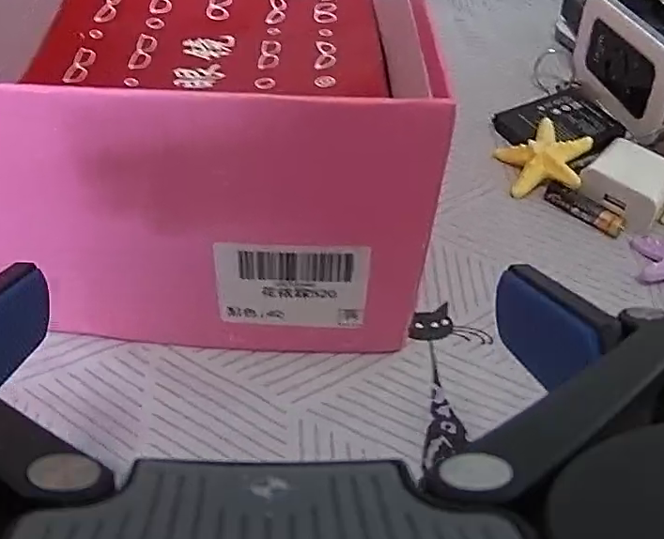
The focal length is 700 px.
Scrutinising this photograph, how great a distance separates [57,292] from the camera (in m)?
0.242

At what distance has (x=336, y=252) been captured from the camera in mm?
224

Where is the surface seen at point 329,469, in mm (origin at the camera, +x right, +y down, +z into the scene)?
(0, 20, 67)

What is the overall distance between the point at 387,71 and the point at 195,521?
0.320 m

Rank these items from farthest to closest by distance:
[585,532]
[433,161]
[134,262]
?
[134,262]
[433,161]
[585,532]

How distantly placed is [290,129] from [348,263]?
56mm

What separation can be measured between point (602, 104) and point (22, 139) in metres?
0.338

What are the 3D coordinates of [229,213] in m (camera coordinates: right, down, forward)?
(-0.031, -0.017, 0.212)

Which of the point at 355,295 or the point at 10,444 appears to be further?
the point at 355,295

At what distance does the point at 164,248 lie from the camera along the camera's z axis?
0.223 metres

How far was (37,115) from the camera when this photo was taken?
186mm

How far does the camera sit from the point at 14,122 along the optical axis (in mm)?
188

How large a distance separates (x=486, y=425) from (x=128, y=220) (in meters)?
0.143

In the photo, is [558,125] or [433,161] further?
[558,125]

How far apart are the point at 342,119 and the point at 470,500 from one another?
13.9 centimetres

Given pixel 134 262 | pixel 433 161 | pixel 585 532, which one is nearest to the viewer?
pixel 585 532

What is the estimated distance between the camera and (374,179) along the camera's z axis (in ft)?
0.666

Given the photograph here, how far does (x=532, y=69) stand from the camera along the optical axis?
0.427 meters

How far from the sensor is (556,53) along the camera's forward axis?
44.6cm

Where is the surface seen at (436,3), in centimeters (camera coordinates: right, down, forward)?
(7.9, -19.1, 48.2)

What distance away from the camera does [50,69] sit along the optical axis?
0.360 m

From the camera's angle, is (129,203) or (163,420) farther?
(163,420)

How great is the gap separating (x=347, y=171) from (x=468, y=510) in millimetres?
147
